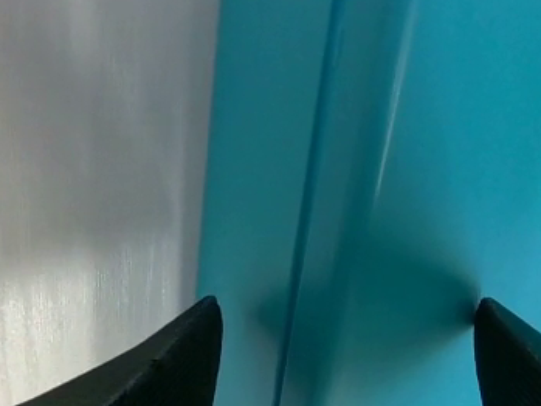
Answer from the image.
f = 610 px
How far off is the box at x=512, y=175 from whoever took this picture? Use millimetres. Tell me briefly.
I'd estimate 130 millimeters.
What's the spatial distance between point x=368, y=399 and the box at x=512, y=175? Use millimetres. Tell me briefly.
I'd say 60 millimeters.
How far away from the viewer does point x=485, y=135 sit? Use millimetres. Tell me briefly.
Approximately 121 millimeters.
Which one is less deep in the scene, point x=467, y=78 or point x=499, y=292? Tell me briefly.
Point x=467, y=78 is nearer the lens.
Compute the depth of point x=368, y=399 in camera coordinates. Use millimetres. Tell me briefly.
Approximately 134 millimeters.
